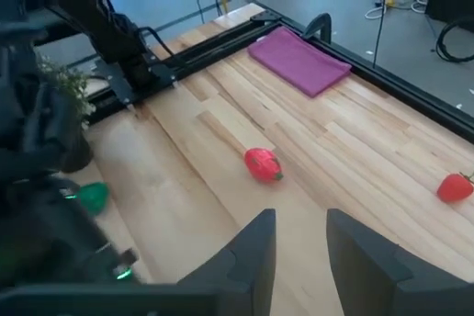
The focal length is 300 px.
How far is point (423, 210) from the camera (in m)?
0.437
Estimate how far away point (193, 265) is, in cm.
41.5
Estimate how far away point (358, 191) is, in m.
0.464
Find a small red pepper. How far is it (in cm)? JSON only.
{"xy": [455, 186], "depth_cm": 42.5}
